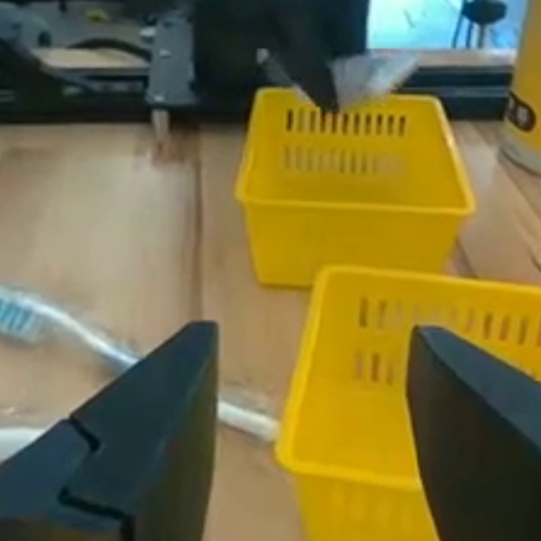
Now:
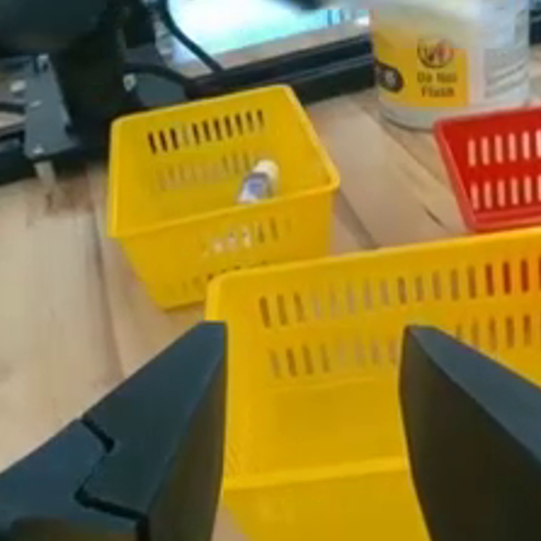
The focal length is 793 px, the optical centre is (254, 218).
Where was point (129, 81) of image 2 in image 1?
[262, 55]
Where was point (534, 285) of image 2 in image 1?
out of view
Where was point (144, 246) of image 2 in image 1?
[255, 217]
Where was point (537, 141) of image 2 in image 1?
out of view
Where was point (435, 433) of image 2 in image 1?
on the gripper
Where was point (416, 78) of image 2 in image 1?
out of view
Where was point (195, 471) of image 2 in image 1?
on the gripper
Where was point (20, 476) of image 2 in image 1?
on the gripper
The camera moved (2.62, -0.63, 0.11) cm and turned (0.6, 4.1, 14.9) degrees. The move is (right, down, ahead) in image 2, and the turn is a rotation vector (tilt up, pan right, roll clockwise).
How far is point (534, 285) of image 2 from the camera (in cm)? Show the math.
Same point in image 1: out of view, so can't triangulate
Depth by eye ≈ 30.6 cm
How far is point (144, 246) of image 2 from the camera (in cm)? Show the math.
Same point in image 1: (255, 217)
Lens distortion: small
With the camera's turn undone = (255, 217) rotated by (-0.6, -4.1, -14.9) degrees = (200, 232)
Parallax in x = 200 − 144 = 56 px
Pixels from centre = 200 − 254 = -54 px
Depth = (focal length × move right − pixels from centre × move ahead) ÷ parallax = (793 × 2.62 − (-54) × 0.11) ÷ 56 = (2077.66 − (-5.94)) ÷ 56 = 2083.6 ÷ 56 = 37.2 cm
